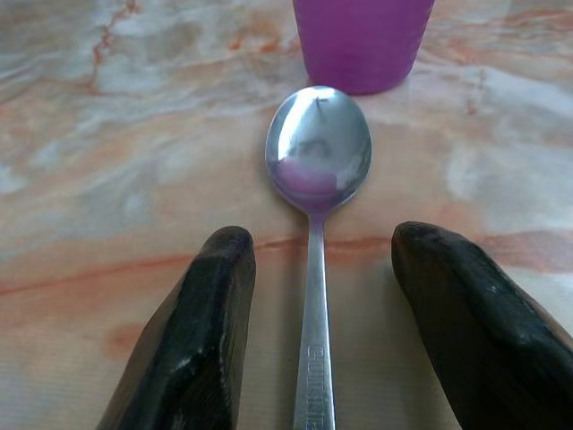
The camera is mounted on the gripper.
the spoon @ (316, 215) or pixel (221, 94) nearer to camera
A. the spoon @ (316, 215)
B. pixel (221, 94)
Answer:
A
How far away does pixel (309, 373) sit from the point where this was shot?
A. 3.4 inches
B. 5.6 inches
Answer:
A
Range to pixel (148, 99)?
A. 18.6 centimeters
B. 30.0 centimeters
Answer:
A
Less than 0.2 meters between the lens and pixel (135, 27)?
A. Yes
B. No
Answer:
B
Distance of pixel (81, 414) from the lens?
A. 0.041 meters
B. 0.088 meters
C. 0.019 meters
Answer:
B
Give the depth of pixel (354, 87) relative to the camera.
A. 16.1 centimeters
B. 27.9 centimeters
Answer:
A
